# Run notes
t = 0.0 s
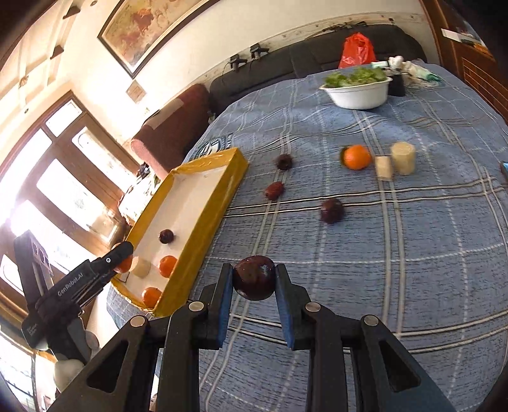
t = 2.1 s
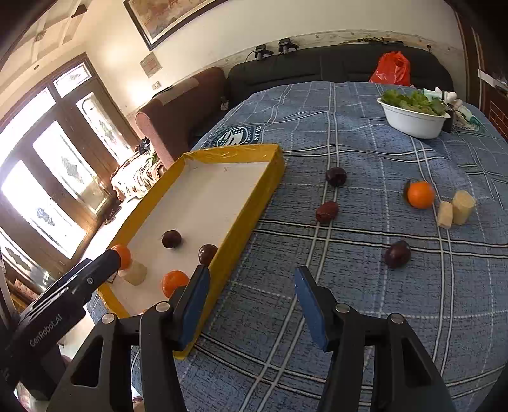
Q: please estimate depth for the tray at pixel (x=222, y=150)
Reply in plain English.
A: Maybe 1.1 feet.
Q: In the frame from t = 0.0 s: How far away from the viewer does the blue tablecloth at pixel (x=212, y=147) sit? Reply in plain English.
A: The camera is 1.7 feet from the blue tablecloth at pixel (x=212, y=147).
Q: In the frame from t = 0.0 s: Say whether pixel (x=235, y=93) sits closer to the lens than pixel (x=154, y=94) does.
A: yes
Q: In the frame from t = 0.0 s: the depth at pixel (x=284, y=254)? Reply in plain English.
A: Pixel (x=284, y=254) sits about 0.7 feet away.
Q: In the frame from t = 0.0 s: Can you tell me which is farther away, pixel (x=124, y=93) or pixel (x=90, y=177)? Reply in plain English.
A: Pixel (x=90, y=177) is deeper.
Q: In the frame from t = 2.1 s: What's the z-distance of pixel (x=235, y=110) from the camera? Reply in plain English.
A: About 1.8 feet from the camera.
